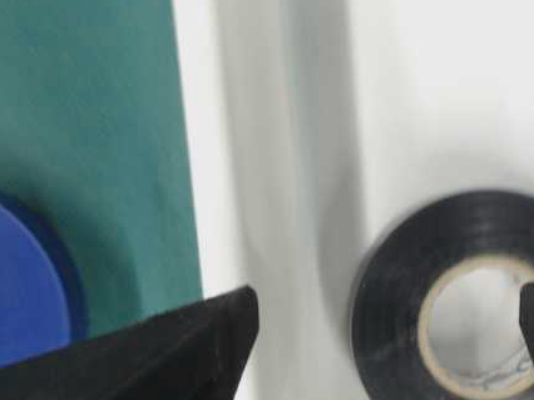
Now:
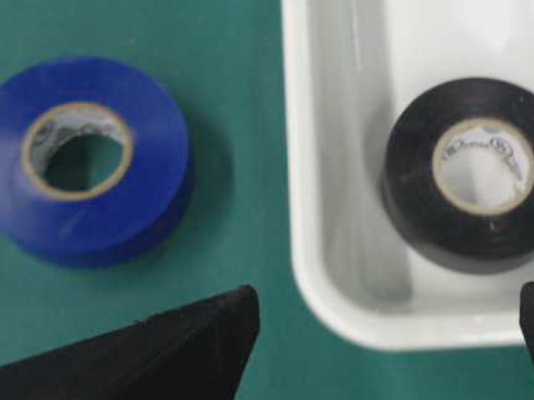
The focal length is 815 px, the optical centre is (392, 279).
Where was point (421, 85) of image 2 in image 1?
[403, 162]
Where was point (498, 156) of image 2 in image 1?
[507, 274]
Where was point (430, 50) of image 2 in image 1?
[416, 103]
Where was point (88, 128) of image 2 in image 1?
out of view
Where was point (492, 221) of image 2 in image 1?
out of view
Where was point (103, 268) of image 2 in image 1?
out of view
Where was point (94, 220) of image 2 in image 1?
out of view
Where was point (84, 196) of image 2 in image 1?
out of view
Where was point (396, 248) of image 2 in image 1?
out of view
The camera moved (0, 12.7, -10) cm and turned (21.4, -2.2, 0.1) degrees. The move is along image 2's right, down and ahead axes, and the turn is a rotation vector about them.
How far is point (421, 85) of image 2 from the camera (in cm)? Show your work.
In image 1: (403, 162)
Lens distortion: small
Corrected for the turn = (403, 162) rotated by (-21.4, 2.2, -0.1) degrees = (435, 471)
Parallax in y = 471 - 85 = 386 px
Pixels from centre = 471 - 279 = 192 px
Depth = (focal length * move down - pixels from centre * move ahead) / parallax = (815 * 12.7 - 192 * (-10)) / 386 = (10350.5 - (-1920)) / 386 = 12270.5 / 386 = 31.8 cm
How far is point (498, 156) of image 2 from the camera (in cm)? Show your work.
In image 1: (507, 274)
Lens distortion: small
Corrected for the turn = (507, 274) rotated by (-21.4, 2.2, -0.1) degrees = (549, 593)
Parallax in y = 593 - 156 = 437 px
Pixels from centre = 593 - 279 = 314 px
Depth = (focal length * move down - pixels from centre * move ahead) / parallax = (815 * 12.7 - 314 * (-10)) / 437 = (10350.5 - (-3140)) / 437 = 13490.5 / 437 = 30.9 cm
